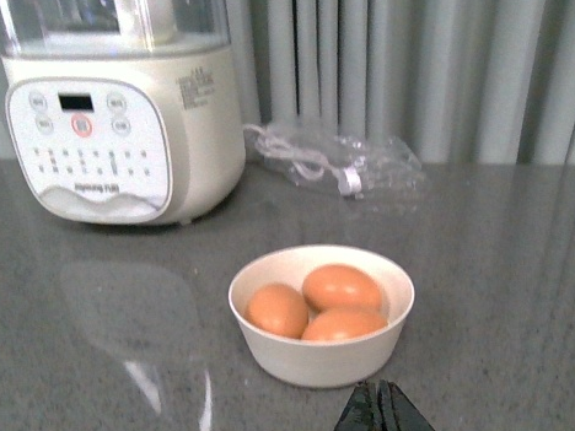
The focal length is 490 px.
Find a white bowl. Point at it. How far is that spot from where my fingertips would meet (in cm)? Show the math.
Where the fingertips would meet: pixel (362, 396), depth: about 10.0 cm
White bowl: pixel (316, 365), depth: about 28.1 cm
Forward = object depth - fingertip depth = 28.1 - 10.0 = 18.1 cm
Right of the fingertips: about -1.2 cm
Down from the fingertips: about 2.3 cm
Straight-line distance = sqrt(forward^2 + right^2 + down^2) = sqrt(18.1^2 + (-1.2)^2 + 2.3^2) = 18.3 cm
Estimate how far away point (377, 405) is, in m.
0.092
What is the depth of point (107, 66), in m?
0.406
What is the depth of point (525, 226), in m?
0.518
